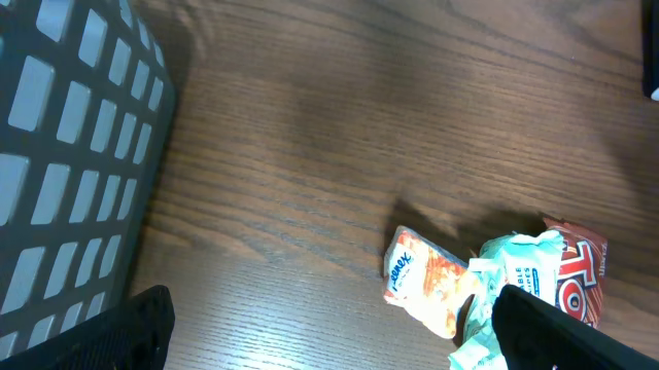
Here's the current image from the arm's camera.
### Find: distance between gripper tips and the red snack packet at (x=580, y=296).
23.5 cm.

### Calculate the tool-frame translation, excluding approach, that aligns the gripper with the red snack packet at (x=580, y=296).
Right 18.0 cm, down 10.5 cm.

